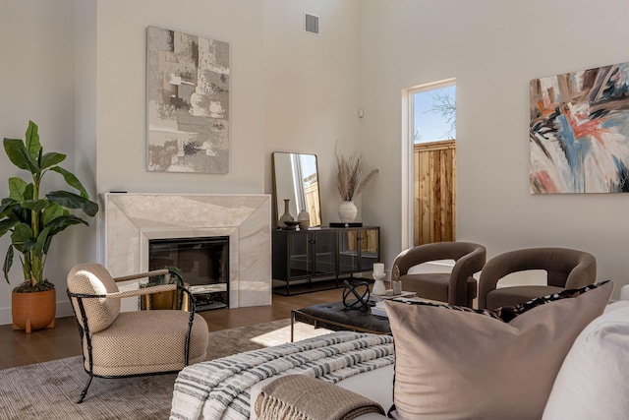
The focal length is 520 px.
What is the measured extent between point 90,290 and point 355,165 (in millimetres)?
4983

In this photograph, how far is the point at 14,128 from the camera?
4773 mm

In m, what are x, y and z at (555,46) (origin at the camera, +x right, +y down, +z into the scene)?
(2.47, -1.67, 5.36)

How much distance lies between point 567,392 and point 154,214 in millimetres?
4365

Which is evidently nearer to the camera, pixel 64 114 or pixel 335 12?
pixel 64 114

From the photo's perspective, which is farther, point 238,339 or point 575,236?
point 575,236

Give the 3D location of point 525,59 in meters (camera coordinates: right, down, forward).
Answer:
(2.26, -1.61, 5.60)

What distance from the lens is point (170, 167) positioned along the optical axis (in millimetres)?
5070

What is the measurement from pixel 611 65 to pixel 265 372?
4702 mm

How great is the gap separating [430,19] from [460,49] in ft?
2.10

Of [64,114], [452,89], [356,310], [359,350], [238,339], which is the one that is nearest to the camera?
[359,350]

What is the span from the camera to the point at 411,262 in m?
5.11

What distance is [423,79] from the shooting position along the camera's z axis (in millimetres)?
6645

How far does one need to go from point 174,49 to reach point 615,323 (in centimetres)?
483

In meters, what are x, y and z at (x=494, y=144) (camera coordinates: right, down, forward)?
(2.02, -0.74, 5.87)

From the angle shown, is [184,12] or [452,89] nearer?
[184,12]

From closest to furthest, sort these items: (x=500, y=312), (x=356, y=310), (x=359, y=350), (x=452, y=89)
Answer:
(x=500, y=312) < (x=359, y=350) < (x=356, y=310) < (x=452, y=89)

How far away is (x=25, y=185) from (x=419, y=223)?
4.91m

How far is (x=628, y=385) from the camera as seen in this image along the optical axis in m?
0.93

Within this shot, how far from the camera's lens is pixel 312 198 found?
6895mm

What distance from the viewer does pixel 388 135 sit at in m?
7.11

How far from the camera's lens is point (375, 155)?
7297mm

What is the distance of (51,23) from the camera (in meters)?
4.96
